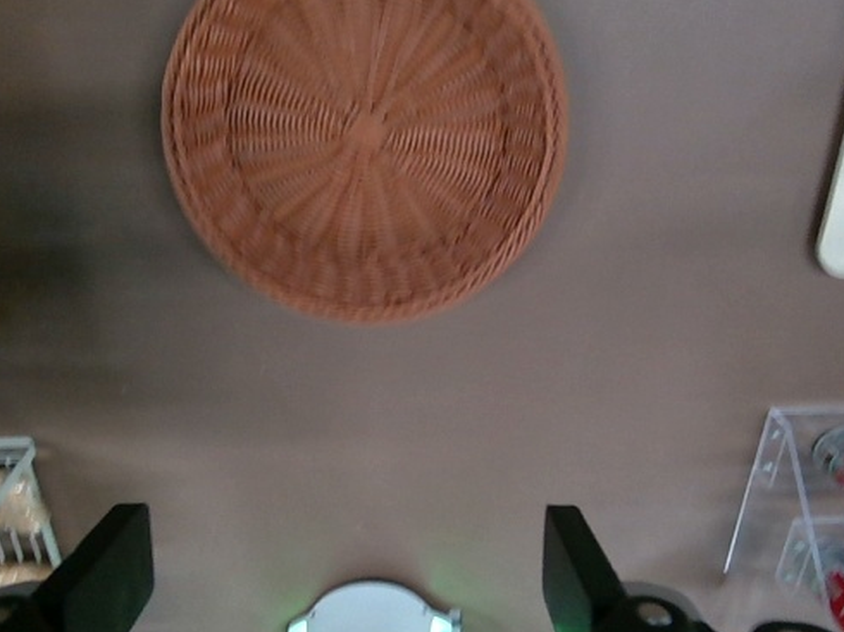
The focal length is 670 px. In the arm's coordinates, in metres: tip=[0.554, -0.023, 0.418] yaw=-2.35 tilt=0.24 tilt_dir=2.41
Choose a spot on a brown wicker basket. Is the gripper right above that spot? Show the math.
Brown wicker basket: pixel (366, 102)
Going straight down, the gripper lands at: (378, 170)
Gap right in the picture ≈ -0.007 m
Gap up in the picture ≈ 0.053 m
Picture right, in the arm's axes = (cos(yaw), sin(yaw)) = (cos(-2.35), sin(-2.35)) = (-0.703, -0.711)
Picture up, in the arm's axes = (-sin(yaw), cos(yaw)) = (0.711, -0.703)
Move = gap right * picture right + gap up * picture up = -0.007 * (-0.703, -0.711) + 0.053 * (0.711, -0.703) = (0.043, -0.032) m
Goal = tip + move = (0.554, -0.023) + (0.043, -0.032) = (0.597, -0.055) m
Distance to move = sqrt(0.043^2 + (-0.032)^2) = 0.054 m
Lined up (within 0.02 m)? 0.054 >= 0.02, so no
